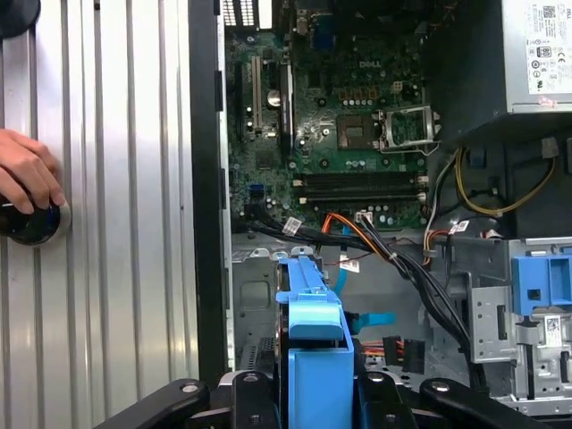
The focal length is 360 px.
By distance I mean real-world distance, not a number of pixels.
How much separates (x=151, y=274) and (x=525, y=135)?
450 mm

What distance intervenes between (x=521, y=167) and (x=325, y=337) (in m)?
0.413

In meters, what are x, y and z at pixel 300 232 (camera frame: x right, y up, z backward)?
(0.017, -0.015, -0.363)

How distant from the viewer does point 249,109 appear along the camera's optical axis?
414 mm

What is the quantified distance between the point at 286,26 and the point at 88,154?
285 mm

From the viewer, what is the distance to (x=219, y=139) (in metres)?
0.271

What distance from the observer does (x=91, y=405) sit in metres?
0.427

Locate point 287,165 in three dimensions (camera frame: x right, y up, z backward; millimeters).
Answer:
(4, 63, -425)

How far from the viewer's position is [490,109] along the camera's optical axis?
0.314 metres

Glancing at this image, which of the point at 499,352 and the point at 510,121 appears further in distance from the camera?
the point at 510,121

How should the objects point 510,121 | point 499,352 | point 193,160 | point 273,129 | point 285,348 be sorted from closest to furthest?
point 285,348 < point 193,160 < point 499,352 < point 510,121 < point 273,129

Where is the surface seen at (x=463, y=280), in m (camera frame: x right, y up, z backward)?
(0.184, -0.063, -0.362)

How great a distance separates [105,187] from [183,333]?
205 millimetres

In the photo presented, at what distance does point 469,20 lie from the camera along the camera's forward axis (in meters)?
0.341

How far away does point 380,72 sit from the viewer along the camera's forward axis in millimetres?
425

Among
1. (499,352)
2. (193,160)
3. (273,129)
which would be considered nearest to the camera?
(193,160)

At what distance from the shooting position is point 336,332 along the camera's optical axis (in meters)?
0.117

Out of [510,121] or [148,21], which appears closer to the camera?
[510,121]

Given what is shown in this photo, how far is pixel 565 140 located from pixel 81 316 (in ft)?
1.855

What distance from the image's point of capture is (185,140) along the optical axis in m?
0.441

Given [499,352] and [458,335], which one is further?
[458,335]

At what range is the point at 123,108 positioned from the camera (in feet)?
1.442

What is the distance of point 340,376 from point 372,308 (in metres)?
0.340
